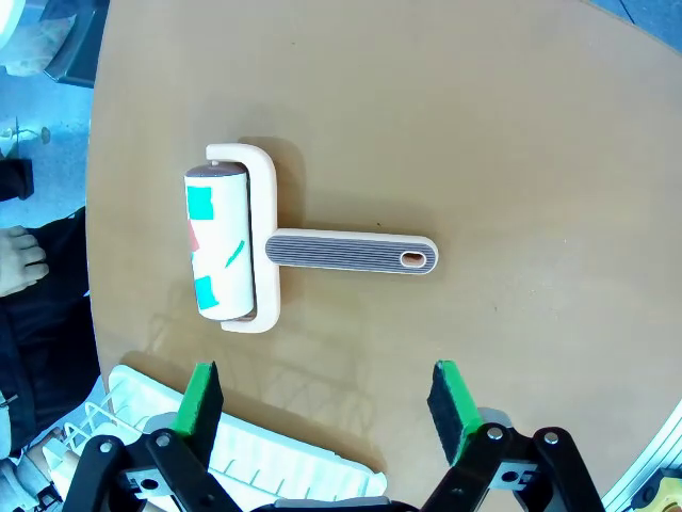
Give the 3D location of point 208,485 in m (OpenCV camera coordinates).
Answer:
(-0.036, 0.060, 0.087)

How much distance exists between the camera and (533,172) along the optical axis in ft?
0.720

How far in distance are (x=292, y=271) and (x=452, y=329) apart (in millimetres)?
125

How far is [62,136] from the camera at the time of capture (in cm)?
112.3

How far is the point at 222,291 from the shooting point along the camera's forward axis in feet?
0.822

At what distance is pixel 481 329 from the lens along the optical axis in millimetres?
266

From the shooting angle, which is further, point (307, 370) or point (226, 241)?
point (307, 370)

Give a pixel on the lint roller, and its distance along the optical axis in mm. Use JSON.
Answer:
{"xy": [229, 240], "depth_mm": 238}

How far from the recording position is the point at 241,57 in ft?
0.771

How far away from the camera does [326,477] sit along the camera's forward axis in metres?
0.323

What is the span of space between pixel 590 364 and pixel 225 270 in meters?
0.286

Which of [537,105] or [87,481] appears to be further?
[537,105]

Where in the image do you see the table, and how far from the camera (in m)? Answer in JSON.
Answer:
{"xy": [480, 118], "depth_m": 0.216}

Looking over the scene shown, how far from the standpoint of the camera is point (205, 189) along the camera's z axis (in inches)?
8.72

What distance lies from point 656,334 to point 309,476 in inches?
13.17

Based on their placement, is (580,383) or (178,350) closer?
(580,383)

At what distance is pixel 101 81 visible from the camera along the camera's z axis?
26.1cm

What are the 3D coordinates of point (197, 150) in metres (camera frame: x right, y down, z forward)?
(-0.108, -0.084, 0.266)

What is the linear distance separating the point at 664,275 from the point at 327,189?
10.36 inches
